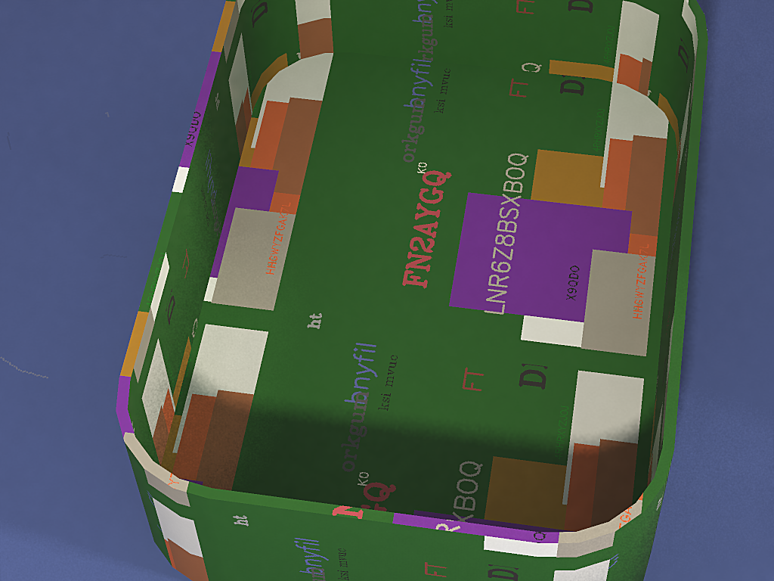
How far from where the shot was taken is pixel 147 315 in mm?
445

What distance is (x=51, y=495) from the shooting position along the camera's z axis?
47.8 cm

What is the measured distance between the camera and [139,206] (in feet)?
1.739

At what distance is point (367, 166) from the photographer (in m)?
0.533

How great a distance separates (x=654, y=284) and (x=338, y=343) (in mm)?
91

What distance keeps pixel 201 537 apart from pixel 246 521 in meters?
0.019

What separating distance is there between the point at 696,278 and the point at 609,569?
115 millimetres

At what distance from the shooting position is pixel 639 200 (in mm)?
523

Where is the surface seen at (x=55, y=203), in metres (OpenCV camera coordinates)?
(-0.098, -0.026, 0.532)

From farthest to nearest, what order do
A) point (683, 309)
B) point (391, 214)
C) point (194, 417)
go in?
1. point (391, 214)
2. point (194, 417)
3. point (683, 309)

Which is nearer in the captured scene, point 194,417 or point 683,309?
point 683,309

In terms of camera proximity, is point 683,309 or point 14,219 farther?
point 14,219

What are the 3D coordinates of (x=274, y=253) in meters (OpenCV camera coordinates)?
(-0.032, -0.011, 0.516)

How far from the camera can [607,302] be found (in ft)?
1.653

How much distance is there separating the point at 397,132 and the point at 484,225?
1.68 inches

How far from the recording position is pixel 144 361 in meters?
0.447

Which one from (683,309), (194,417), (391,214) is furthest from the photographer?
(391,214)

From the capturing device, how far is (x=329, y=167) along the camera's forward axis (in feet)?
1.748

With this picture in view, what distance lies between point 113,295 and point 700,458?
0.559 feet

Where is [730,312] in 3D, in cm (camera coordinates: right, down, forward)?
(9.6, 0.6, 50.5)

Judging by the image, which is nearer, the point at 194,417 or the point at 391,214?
the point at 194,417

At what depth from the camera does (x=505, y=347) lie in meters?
0.496

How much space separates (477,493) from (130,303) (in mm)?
115
